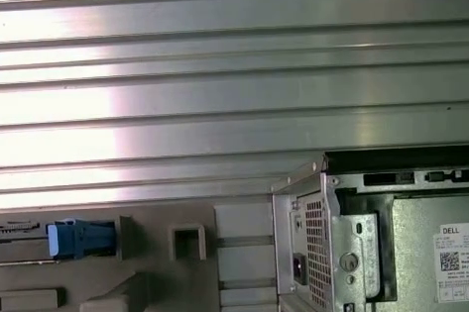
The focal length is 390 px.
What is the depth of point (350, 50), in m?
0.375
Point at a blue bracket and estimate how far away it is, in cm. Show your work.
Position in the image: (76, 239)
Opposite edges: (81, 221), (81, 258)
Apparent size = 258 - 221 = 37 px
Actual size ~ 2.3 cm
Distance = focal length * actual size / apparent size = 390 * 2.3 / 37 = 24.2 cm
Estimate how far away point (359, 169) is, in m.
0.201
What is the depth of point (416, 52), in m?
0.375
